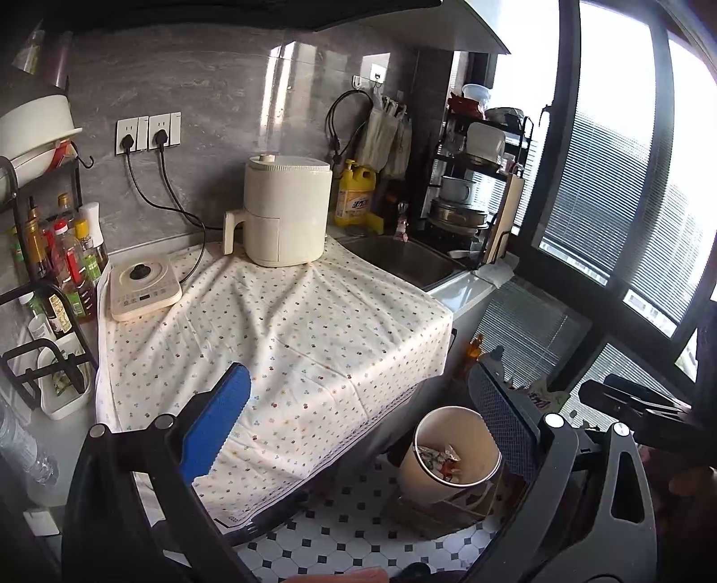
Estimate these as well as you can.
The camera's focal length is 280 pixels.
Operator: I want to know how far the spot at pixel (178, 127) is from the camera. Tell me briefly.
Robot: Looks like 0.490 metres.
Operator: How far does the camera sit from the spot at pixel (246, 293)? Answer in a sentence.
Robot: It's roughly 0.553 metres from the lens.
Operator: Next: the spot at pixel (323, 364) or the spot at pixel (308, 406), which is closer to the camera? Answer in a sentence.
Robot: The spot at pixel (308, 406) sits closer.
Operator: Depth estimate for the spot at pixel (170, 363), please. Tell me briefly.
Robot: Roughly 0.364 metres from the viewpoint.
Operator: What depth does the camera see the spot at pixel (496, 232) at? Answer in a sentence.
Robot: The camera is 0.754 metres from the spot at pixel (496, 232).
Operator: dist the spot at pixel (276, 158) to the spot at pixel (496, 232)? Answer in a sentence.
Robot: It's about 0.666 metres.
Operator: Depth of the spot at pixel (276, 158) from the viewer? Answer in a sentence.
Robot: Its depth is about 0.638 metres.
